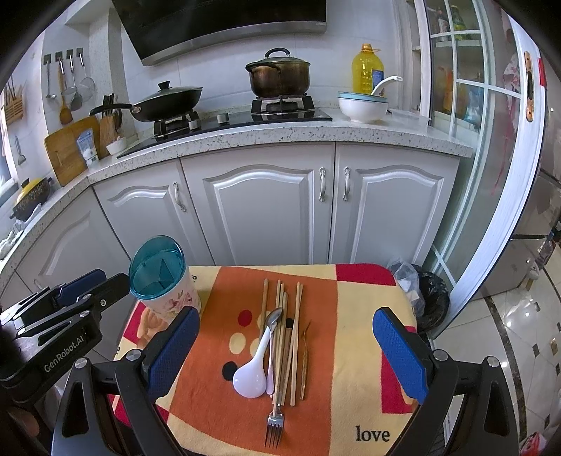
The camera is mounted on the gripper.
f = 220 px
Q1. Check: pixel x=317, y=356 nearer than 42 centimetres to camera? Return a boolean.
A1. true

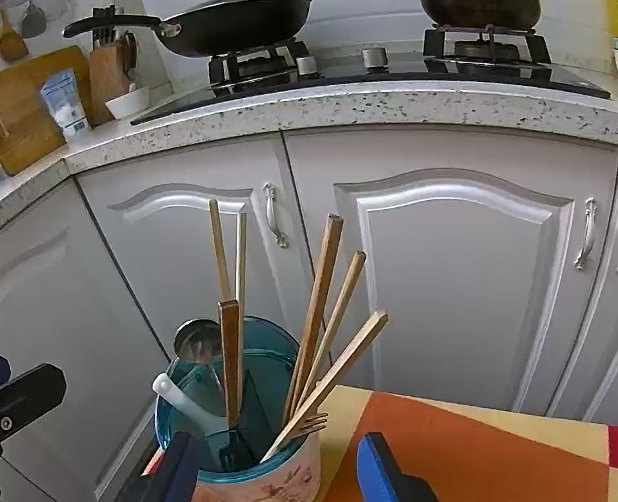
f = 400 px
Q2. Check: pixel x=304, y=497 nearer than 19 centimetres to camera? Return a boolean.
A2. false

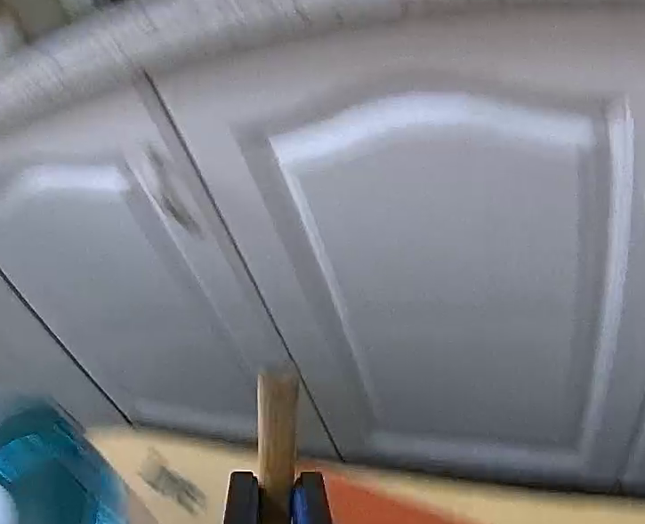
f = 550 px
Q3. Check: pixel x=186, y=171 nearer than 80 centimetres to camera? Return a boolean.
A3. true

